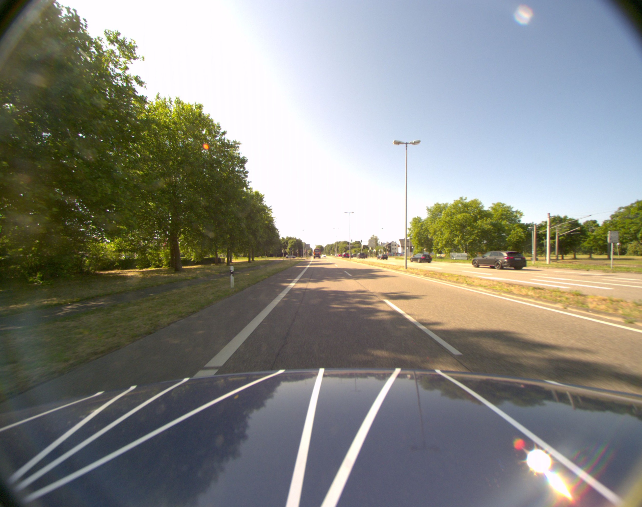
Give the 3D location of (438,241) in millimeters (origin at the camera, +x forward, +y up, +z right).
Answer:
(56856, 3691, 29391)

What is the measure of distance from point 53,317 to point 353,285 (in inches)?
432

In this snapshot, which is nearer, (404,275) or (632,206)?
(404,275)

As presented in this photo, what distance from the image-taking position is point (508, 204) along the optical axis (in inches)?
2253

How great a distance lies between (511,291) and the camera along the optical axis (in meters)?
8.22

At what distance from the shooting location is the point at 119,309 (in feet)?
24.2

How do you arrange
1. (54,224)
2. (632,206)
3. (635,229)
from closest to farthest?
1. (54,224)
2. (635,229)
3. (632,206)

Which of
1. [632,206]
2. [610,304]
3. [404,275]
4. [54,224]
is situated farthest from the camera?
[632,206]

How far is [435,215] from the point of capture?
66.0m

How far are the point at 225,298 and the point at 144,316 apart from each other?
258 cm

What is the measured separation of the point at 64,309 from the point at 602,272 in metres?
31.9

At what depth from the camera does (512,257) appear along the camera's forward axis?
18.6 meters

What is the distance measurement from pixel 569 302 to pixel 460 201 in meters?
52.0

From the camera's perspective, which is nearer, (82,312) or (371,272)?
(82,312)

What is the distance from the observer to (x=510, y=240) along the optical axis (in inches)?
2148

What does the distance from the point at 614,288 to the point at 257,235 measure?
33.5 m

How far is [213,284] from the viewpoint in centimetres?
1308

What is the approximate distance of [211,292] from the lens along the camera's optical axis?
34.1 feet

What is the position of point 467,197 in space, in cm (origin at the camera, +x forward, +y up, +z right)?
(5192, 1343, 3352)

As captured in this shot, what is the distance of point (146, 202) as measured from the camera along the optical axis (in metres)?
12.3

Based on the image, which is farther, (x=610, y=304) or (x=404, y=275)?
(x=404, y=275)

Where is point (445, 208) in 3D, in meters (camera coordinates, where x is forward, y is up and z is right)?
(64.62, 13.70, 35.22)

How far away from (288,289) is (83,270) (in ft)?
86.8
